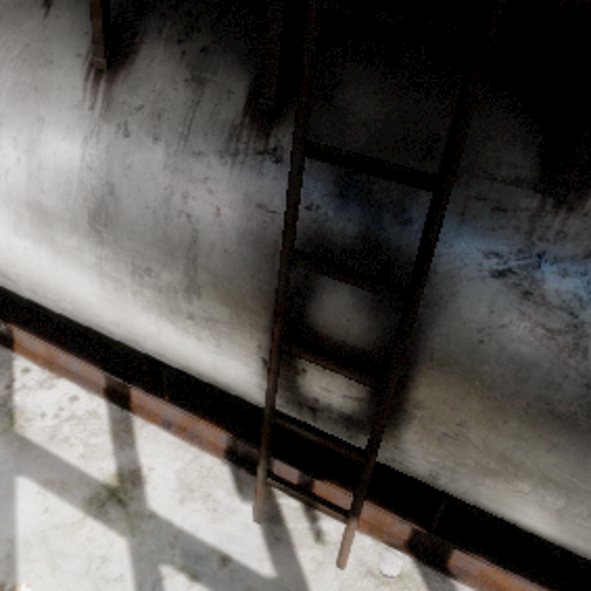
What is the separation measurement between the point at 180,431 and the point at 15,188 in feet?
8.07

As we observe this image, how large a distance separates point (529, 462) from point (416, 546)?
5.96ft

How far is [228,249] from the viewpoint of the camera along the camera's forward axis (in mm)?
3590

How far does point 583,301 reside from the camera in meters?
3.08

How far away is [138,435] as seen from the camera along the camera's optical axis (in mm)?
5447

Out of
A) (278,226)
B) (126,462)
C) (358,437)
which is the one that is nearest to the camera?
(278,226)

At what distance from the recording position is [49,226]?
13.3 ft

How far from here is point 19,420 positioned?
5.38 m

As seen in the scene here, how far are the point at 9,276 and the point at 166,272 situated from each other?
1668 millimetres

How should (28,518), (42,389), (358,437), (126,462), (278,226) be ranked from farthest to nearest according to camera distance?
(42,389) → (126,462) → (28,518) → (358,437) → (278,226)

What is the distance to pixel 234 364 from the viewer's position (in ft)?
13.5

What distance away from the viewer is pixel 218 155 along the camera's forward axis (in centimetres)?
346

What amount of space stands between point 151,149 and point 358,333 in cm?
148

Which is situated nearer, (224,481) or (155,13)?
(155,13)

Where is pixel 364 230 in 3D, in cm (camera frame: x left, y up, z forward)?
(-30, 33, 330)

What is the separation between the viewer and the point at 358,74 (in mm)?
3274

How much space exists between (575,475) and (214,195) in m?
2.17

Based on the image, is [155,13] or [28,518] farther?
[28,518]

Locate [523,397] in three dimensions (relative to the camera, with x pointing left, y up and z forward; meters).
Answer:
(-0.99, -0.44, 3.34)

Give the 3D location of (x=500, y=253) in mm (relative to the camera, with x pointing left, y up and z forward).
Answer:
(-867, 206, 3145)

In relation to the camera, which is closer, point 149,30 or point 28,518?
point 149,30

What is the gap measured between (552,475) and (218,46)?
106 inches

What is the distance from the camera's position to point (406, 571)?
4975 millimetres
